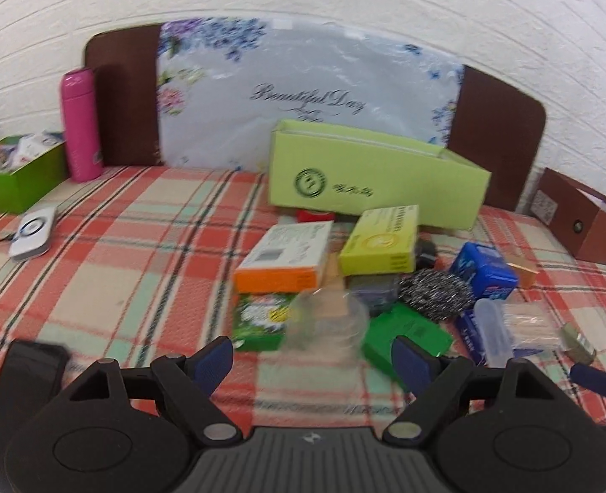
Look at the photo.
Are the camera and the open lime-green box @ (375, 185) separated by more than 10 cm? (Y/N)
Y
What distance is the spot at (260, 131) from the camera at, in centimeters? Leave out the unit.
47.3
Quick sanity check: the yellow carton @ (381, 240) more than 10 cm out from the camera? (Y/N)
Y
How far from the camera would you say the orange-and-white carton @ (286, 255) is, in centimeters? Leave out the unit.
25.7
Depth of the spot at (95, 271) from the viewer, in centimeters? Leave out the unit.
26.9
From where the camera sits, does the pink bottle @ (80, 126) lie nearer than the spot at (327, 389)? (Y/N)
N
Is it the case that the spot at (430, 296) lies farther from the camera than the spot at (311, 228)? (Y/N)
N
